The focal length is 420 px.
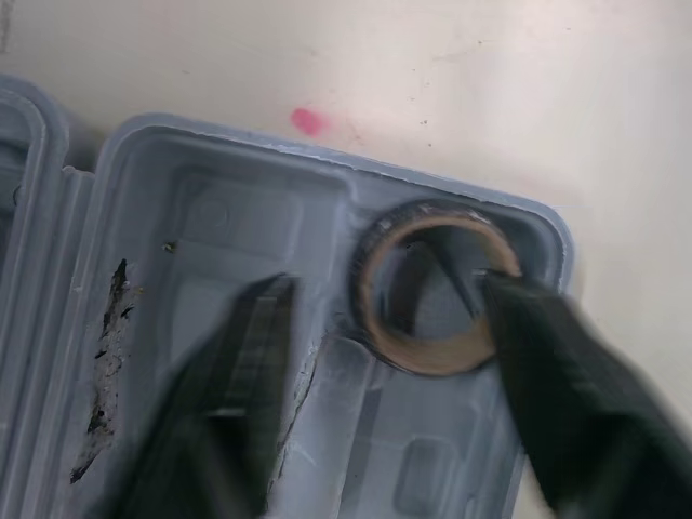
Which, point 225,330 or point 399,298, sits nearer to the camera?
point 225,330

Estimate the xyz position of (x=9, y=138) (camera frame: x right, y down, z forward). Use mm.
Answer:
(-76, -27, 94)

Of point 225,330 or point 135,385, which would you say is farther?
point 135,385

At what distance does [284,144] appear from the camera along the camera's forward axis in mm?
96

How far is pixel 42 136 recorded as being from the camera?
0.09 metres

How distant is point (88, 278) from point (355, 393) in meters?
0.07

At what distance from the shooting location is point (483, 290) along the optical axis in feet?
0.32

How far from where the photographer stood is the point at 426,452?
113 mm

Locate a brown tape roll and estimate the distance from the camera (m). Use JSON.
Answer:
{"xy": [428, 366], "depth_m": 0.108}

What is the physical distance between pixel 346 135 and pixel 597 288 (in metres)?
0.08

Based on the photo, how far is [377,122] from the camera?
111 mm

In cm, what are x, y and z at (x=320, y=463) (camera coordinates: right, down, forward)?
(-0.8, 5.4, 11.2)

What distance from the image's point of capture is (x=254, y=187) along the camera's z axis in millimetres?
107

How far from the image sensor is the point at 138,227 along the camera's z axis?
0.10 meters

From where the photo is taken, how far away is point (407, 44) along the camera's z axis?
111 mm

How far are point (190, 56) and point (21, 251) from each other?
0.06 meters

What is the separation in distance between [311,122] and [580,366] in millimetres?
83

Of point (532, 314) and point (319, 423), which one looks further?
point (319, 423)
